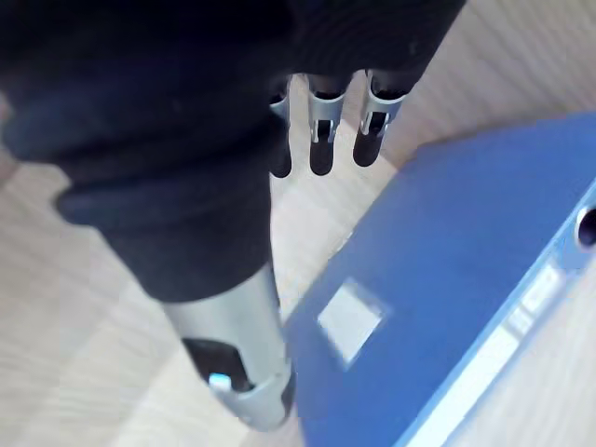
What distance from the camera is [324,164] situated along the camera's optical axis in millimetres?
197

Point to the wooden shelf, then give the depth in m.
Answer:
(85, 318), 0.297 m

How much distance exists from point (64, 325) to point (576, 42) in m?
0.481

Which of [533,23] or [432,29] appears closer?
[432,29]

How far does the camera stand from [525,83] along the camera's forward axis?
0.209 metres

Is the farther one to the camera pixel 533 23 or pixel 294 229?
pixel 294 229

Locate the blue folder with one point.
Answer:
(447,280)

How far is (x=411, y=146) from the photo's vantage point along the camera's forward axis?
13.19 inches

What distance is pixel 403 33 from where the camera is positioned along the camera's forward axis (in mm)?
60

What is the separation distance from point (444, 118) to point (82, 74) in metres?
0.317

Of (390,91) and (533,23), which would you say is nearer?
(390,91)

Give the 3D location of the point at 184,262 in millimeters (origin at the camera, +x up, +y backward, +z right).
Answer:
(-5, -51, -19)

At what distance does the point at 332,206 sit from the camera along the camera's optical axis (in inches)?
14.61

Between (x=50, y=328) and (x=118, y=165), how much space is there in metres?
0.346

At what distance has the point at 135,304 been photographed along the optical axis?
1.018 ft

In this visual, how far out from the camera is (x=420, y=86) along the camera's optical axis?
26.2 centimetres

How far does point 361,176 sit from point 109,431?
42.0 centimetres

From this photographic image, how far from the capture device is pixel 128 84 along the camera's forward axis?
3.8cm

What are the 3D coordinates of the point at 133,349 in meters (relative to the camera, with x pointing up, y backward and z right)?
(-0.127, -0.312, -0.171)
